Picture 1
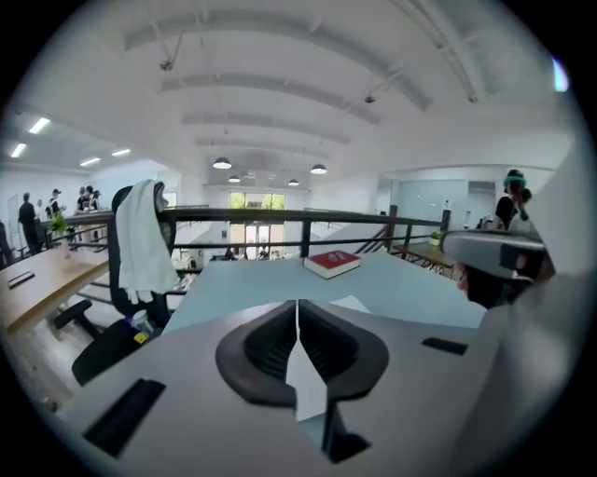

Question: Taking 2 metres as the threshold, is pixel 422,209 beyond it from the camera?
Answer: yes

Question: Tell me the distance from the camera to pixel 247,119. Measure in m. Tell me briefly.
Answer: The range from the camera to pixel 247,119 is 3.26 metres.

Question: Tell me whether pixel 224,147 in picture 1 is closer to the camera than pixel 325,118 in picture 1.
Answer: no

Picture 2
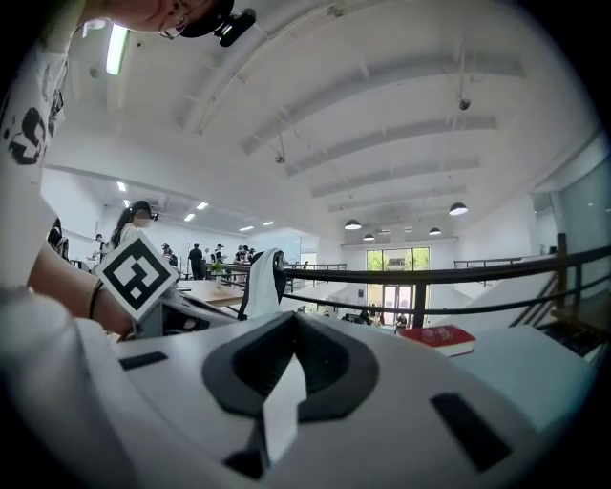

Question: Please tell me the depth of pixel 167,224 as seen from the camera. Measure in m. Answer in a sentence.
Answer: In this image, the depth of pixel 167,224 is roughly 4.28 metres.

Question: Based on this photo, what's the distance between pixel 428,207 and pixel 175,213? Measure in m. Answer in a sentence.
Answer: Measured point to point, pixel 428,207 and pixel 175,213 are 9.59 metres apart.

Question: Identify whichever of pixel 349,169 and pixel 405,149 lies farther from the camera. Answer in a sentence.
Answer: Ranking pixel 349,169 and pixel 405,149 by depth, the farther comes out as pixel 349,169.

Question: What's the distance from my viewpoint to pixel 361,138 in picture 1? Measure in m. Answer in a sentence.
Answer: Relative to the camera, pixel 361,138 in picture 1 sits at a depth of 3.89 metres.

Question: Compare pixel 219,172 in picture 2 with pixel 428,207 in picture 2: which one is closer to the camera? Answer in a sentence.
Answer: Of pixel 219,172 in picture 2 and pixel 428,207 in picture 2, the lower depth value goes to pixel 219,172 in picture 2.

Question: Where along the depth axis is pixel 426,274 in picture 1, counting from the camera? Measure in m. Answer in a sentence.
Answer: Along the camera's viewing axis, pixel 426,274 in picture 1 is 0.60 metres out.

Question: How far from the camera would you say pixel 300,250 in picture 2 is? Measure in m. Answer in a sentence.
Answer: The camera is separated from pixel 300,250 in picture 2 by 5.51 metres.

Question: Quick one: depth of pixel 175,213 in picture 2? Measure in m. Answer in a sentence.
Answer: In camera coordinates, pixel 175,213 in picture 2 has a depth of 4.47 metres.

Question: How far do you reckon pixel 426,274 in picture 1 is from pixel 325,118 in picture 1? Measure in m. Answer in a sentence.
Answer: Measured point to point, pixel 426,274 in picture 1 and pixel 325,118 in picture 1 are 4.36 metres apart.

